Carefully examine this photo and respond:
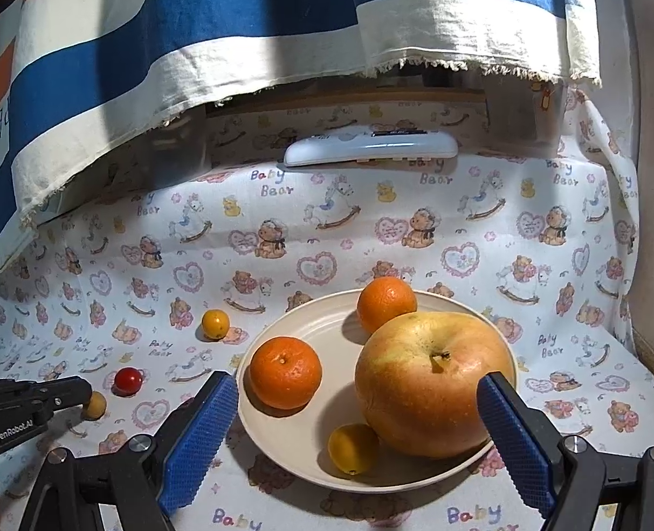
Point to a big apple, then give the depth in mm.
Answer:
(431, 384), 131 mm

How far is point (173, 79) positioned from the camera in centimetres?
18.4

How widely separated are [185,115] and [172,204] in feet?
0.285

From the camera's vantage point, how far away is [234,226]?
28.5cm

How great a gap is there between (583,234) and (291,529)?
0.337 m

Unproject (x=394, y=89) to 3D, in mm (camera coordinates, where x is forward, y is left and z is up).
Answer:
(359, -78, 216)

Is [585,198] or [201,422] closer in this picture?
[201,422]

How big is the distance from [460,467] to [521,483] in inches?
3.39

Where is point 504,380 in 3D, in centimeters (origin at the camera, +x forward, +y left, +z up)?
(9.3, -5.8, -3.8)

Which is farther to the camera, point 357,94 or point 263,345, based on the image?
point 357,94

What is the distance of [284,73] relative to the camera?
24.6 cm

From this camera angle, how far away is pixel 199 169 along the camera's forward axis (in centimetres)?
30.4

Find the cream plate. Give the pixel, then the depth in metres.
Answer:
(272, 438), 0.184 metres

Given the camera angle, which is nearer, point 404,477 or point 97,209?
point 404,477

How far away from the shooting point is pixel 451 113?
0.338 m

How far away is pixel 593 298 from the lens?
0.267 meters

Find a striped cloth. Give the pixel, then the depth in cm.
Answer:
(197, 28), 17.1 cm

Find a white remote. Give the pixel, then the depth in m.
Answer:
(372, 149), 0.243 m

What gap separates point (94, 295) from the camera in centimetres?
33.4

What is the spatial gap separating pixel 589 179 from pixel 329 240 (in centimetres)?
26.1

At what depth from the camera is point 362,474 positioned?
0.157 m
